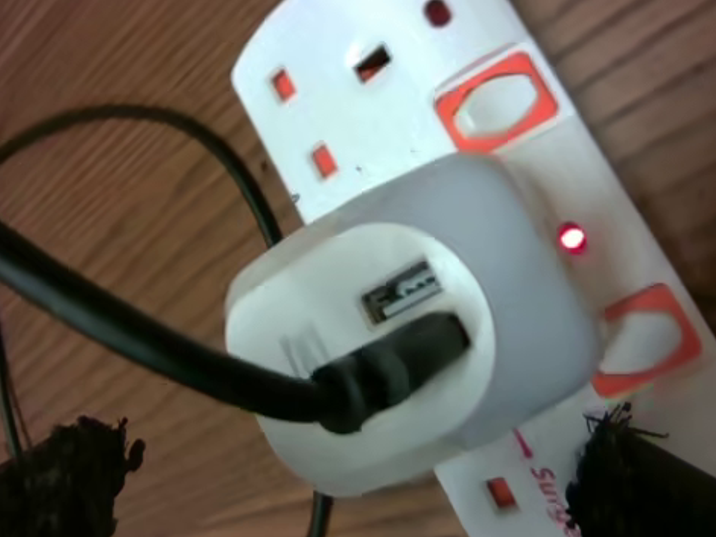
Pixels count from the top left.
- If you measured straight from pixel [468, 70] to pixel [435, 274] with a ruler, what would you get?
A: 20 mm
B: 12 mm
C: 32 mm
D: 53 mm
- D
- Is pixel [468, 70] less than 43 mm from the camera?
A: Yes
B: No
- B
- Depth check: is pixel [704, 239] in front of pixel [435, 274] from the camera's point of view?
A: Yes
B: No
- B
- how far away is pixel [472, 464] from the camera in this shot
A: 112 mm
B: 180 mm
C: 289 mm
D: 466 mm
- A
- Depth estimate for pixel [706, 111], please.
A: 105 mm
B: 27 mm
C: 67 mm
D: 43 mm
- A
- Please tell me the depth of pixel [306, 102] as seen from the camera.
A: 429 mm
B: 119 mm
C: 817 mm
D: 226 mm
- B
